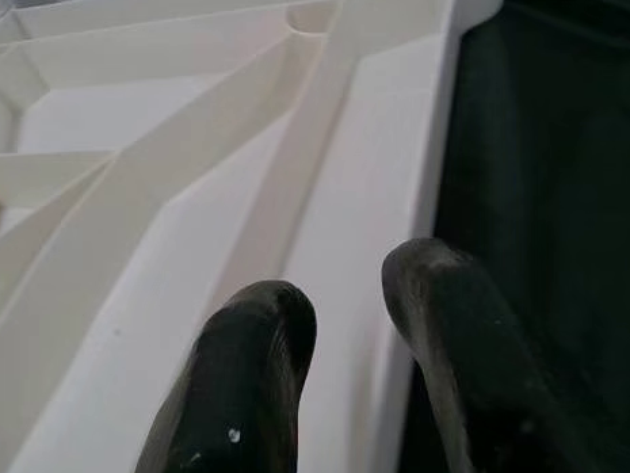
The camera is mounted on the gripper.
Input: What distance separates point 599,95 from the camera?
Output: 24.6 centimeters
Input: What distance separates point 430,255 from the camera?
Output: 8.6 centimeters
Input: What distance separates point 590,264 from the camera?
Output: 18.3 centimeters
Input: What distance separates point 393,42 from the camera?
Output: 26.8 centimeters
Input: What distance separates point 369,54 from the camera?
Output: 27.3 centimeters
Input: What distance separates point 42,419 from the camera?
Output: 19.0 centimeters
